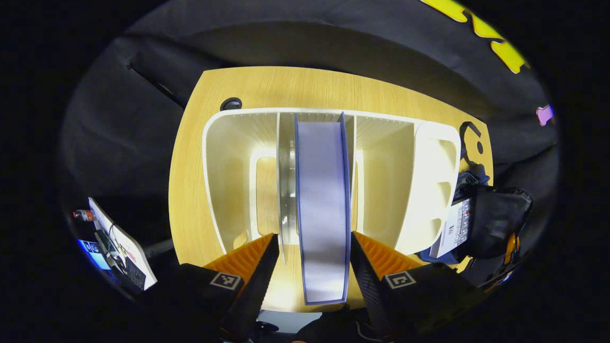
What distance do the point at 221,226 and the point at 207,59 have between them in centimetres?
47.4

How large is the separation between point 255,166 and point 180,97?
55.2 cm

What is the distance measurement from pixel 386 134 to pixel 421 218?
0.153m

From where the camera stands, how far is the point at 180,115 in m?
0.545

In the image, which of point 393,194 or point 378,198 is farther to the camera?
point 378,198

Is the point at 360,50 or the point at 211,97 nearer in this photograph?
the point at 360,50

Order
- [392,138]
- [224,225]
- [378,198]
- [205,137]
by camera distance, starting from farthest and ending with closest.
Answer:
1. [378,198]
2. [392,138]
3. [224,225]
4. [205,137]

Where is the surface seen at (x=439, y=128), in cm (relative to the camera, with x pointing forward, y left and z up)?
(16.9, -18.6, 6.7)

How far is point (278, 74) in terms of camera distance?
1.142 ft

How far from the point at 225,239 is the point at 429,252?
503 mm

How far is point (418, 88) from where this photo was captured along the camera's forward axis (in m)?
0.350

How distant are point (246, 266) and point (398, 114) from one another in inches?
18.20

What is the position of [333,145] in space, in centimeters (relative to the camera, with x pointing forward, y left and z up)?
(11.1, -2.0, 2.0)

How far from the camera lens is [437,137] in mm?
171

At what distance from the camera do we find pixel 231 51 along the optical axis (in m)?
0.283

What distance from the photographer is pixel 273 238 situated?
0.456 feet

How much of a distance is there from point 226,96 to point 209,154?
265 millimetres

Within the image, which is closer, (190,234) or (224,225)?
(224,225)

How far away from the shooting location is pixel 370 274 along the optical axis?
8.0 centimetres

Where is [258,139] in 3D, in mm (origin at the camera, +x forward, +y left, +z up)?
(256, 75, 58)

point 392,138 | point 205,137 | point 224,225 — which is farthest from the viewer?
point 392,138

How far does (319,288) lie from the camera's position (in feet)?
0.336

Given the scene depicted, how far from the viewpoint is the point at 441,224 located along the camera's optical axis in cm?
19.7
